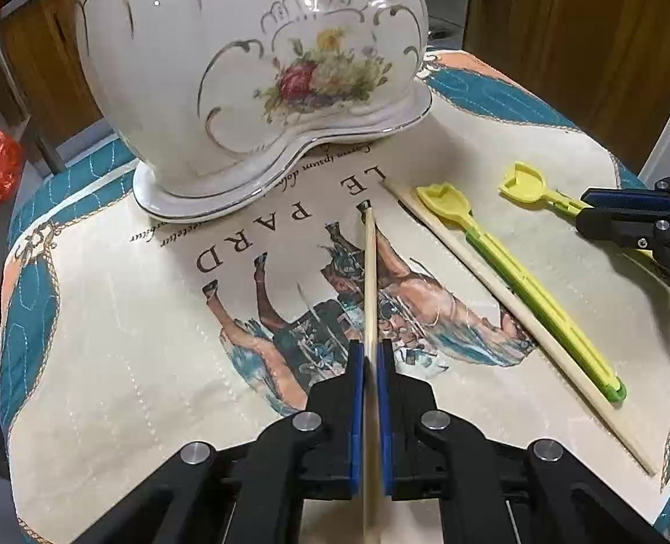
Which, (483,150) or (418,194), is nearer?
(418,194)

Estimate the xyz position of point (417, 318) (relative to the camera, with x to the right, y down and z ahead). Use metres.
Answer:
(0.033, 0.019, 0.141)

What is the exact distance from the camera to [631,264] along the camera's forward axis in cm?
14.3

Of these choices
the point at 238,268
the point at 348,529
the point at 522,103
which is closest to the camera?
the point at 348,529

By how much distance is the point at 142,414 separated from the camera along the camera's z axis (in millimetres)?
124

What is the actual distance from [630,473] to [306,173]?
220 mm

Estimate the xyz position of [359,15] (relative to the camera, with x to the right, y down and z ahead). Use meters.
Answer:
(0.008, -0.110, 0.124)

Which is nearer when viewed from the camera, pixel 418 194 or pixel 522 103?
pixel 418 194

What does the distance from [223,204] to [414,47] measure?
0.120 metres

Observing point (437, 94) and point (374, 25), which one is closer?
point (374, 25)

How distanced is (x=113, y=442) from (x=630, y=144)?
0.661m

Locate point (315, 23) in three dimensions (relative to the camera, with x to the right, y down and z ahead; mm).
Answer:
(-11, -103, 123)

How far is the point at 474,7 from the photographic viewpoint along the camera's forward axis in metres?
0.493

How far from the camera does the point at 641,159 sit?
0.373 m

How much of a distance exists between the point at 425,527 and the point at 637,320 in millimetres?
136

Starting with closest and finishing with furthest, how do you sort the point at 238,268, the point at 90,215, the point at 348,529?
the point at 348,529 → the point at 238,268 → the point at 90,215

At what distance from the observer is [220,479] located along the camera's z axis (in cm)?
6.6

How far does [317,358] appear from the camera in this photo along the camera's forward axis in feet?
0.445

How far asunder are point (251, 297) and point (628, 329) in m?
0.177

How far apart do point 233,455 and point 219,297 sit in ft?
0.297

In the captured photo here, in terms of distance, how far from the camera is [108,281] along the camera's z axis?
0.163 metres

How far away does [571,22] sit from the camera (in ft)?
1.155

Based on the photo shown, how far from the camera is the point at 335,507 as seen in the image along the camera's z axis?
0.337 feet
